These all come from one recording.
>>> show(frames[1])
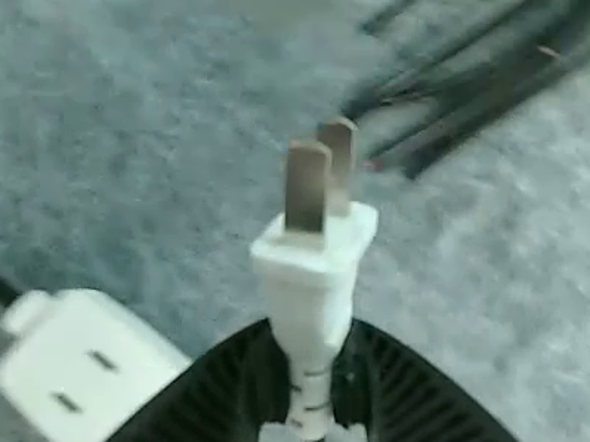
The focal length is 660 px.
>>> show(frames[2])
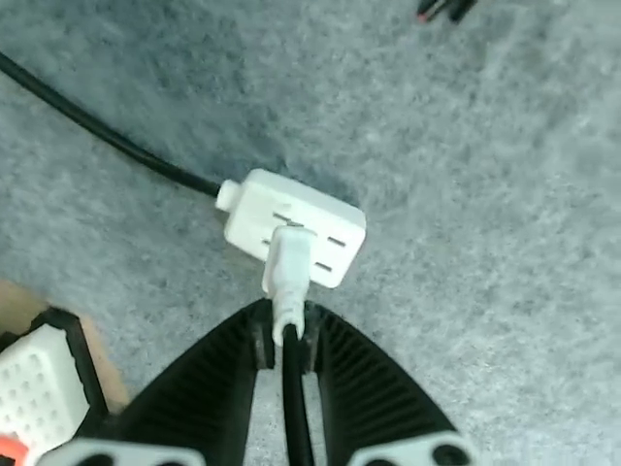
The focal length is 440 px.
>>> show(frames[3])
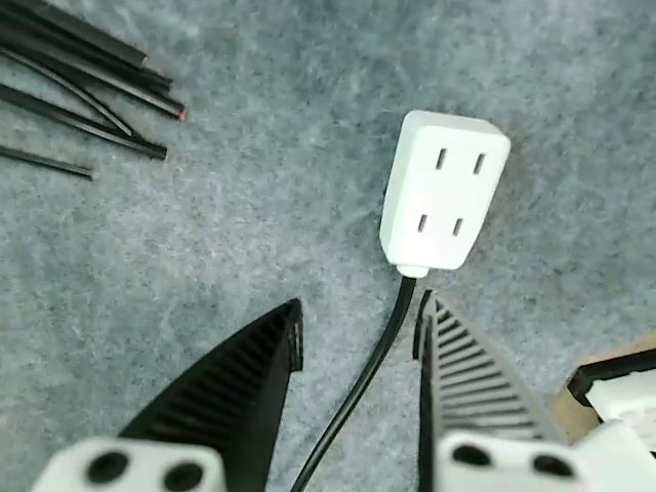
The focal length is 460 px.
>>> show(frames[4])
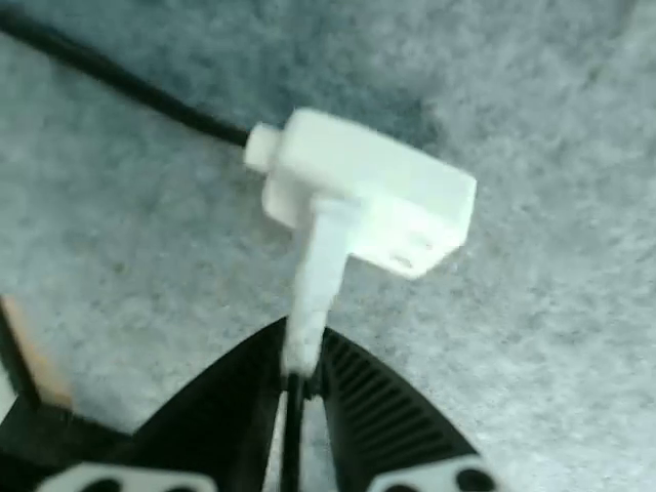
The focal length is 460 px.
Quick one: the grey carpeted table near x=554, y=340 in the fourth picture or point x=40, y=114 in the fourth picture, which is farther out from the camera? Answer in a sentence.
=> The farther one is the grey carpeted table near x=554, y=340 in the fourth picture.
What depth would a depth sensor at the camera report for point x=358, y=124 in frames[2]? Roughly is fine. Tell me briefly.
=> 16cm.
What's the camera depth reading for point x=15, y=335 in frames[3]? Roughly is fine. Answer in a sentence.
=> The depth is 19cm.
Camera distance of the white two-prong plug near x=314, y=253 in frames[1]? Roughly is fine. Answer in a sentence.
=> That's 9cm.
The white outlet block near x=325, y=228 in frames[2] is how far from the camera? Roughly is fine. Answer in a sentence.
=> That's 16cm.
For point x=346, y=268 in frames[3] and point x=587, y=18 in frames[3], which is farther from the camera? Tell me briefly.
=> Farther: point x=346, y=268 in frames[3]
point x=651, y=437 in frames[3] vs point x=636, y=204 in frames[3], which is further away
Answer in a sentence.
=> It would be point x=651, y=437 in frames[3].
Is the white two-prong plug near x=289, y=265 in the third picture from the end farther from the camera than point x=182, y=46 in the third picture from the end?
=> no
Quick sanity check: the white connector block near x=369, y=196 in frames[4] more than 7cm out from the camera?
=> yes
